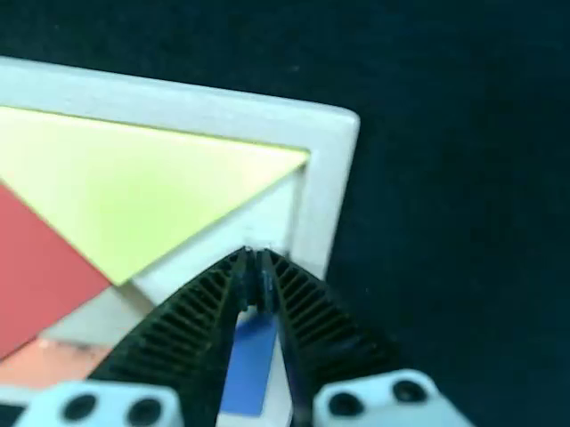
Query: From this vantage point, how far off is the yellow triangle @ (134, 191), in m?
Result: Somewhere near 0.115 m.
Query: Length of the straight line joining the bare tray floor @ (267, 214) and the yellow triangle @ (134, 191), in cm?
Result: About 3.9 cm.
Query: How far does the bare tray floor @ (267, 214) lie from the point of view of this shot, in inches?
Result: 4.7 in from the camera.
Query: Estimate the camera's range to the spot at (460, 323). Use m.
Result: Roughly 0.137 m.
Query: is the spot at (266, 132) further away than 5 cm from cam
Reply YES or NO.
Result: YES
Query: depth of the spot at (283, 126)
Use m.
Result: I'd estimate 0.105 m.
